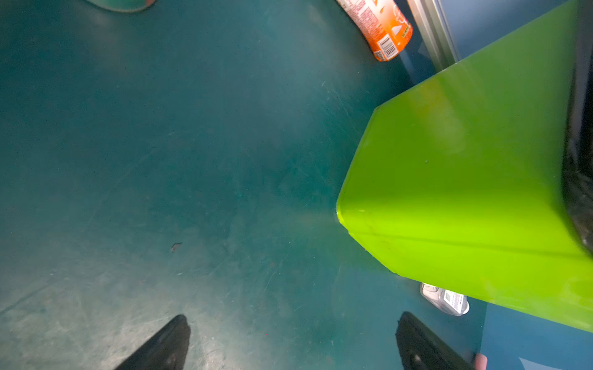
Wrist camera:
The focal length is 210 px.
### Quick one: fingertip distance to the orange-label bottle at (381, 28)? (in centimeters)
39.9

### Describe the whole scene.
A worn, dark green surface fills most of the view, with a large, smooth lime-green object jutting in from the right. An orange item with a barcode lies near the top, a small silvery item sits partly hidden at the lower right, and part of a curved rim shows at the top left. Two dark gripper tips reach in from the bottom, and blue areas border the surface on the right.

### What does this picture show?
A close view of a dark green surface with a bright green angular object on the right, an orange item with a barcode at the top, and dark gripper tips at the bottom.

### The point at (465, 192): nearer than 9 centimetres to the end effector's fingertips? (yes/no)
No

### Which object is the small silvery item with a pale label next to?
It is next to the lower edge of the large bright green object.

